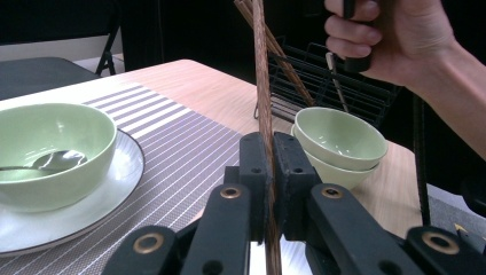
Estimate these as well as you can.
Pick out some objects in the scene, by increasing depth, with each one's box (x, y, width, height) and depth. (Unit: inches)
white plate: [0, 131, 144, 126]; 8.6 in
metal spoon: [0, 150, 87, 22]; 10.0 in
light green bowl: [0, 103, 117, 109]; 10.2 in
light green bowl: [304, 150, 74, 39]; 11.8 in
metal spoon: [326, 52, 24, 60]; 14.1 in
striped placemat: [0, 86, 241, 189]; 14.1 in
light green bowl: [295, 108, 92, 63]; 14.9 in
black chair: [0, 0, 120, 100]; 25.9 in

